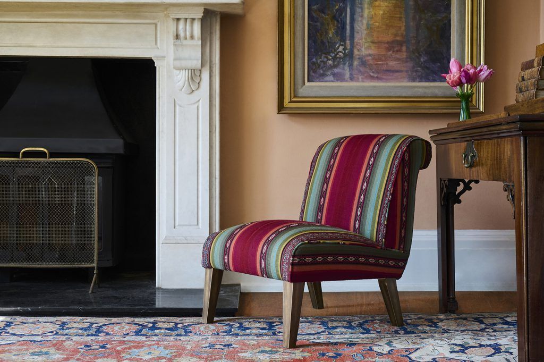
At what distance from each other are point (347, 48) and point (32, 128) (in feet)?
6.03

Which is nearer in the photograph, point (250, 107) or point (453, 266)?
point (453, 266)

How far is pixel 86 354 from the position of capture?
1.86 meters

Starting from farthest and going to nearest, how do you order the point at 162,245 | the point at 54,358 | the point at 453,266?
the point at 162,245, the point at 453,266, the point at 54,358

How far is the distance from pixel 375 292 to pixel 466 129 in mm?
1212

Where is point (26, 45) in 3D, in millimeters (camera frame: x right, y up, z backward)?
(-1349, 741, -2930)

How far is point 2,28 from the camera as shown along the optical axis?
2928mm

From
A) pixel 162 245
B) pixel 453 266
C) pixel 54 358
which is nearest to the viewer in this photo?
pixel 54 358

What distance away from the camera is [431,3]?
3.02 metres

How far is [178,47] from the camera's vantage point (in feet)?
9.48

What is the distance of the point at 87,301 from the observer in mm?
2582

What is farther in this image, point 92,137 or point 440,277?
point 92,137

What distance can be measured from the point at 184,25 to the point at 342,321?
5.73 ft

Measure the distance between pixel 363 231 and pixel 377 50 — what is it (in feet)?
4.22

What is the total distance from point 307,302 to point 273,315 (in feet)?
1.05

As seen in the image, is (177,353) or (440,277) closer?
(177,353)

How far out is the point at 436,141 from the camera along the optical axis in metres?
2.50

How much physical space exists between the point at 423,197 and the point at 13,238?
7.49 ft

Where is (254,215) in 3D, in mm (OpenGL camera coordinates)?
(-103, -196, -3076)

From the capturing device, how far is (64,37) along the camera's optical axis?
2939 millimetres

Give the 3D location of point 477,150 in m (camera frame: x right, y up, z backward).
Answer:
(0.78, 0.12, -2.03)

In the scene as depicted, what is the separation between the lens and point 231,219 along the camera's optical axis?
307 cm

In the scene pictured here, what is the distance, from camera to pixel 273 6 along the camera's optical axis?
3043 mm
